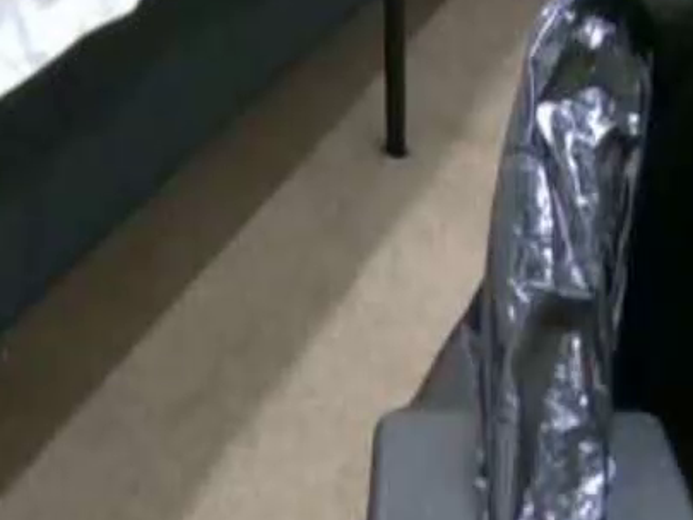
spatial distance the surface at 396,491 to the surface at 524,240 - 3.1cm.
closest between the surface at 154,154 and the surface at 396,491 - The surface at 396,491.
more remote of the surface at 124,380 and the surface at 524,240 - The surface at 124,380.
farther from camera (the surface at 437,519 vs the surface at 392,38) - The surface at 392,38.
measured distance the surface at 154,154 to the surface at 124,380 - 24.4cm.
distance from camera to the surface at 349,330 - 82.4cm.
